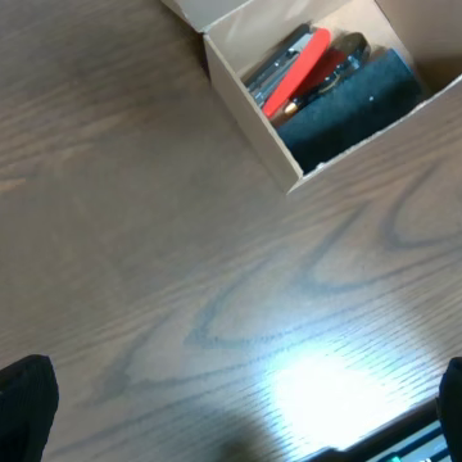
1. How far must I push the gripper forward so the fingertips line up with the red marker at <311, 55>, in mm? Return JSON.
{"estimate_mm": 358}
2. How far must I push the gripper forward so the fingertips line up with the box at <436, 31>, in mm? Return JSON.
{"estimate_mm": 336}
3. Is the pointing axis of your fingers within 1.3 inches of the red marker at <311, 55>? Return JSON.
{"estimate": false}
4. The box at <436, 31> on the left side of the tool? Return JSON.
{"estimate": false}
